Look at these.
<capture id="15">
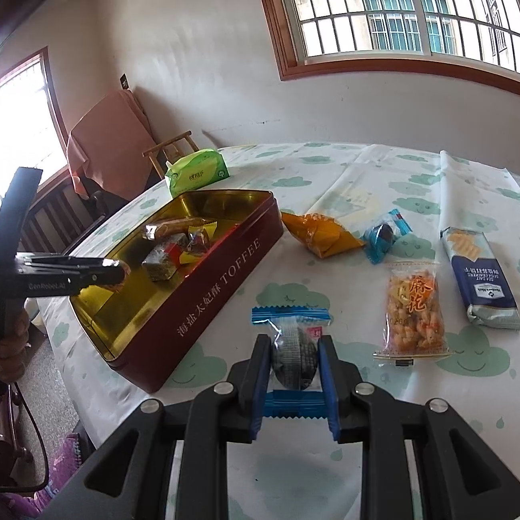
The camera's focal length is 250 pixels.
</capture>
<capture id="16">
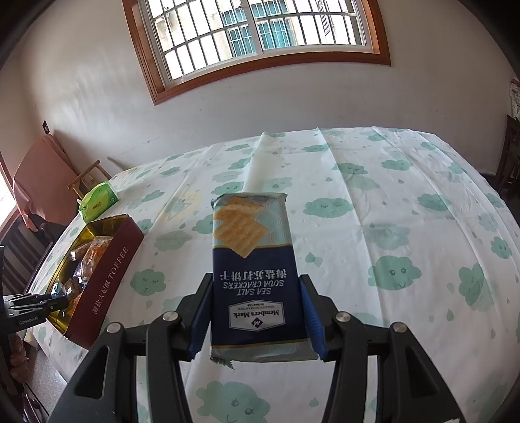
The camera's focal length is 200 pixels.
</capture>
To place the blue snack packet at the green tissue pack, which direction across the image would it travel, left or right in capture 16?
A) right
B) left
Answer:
B
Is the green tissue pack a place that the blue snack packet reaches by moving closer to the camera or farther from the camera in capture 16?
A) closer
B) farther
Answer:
B
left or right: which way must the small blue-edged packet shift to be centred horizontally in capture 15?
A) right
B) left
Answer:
B
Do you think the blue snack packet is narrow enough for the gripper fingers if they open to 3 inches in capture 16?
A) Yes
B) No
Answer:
A
